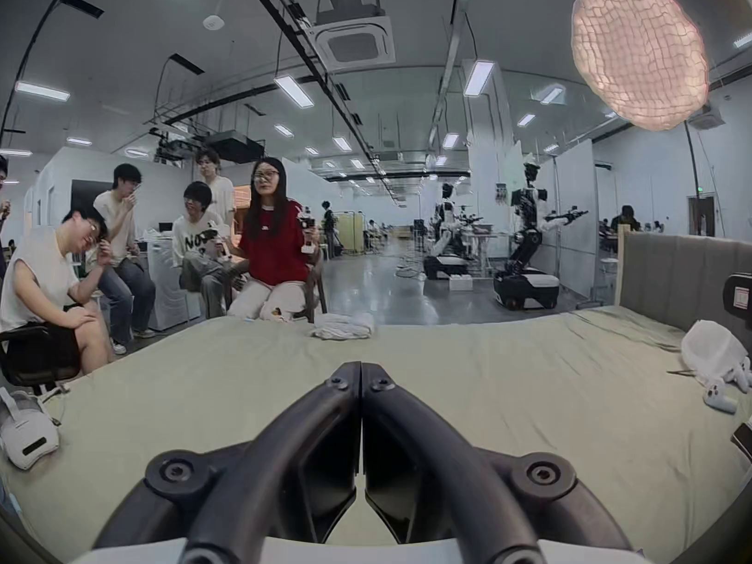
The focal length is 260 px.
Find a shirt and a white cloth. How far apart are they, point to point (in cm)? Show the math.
Shirt: at (274, 256), depth ≈ 135.7 cm
White cloth: at (329, 325), depth ≈ 92.7 cm
Offset across the image ≈ 42.9 cm
Depth offset = 135.7 - 92.7 = 43.0 cm
Straight-line distance = √(offset across the image² + depth offset²) = √(42.9² + 43.0²) = 60.7 cm
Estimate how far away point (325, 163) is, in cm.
814.8
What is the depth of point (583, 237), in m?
2.262
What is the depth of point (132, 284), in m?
1.588
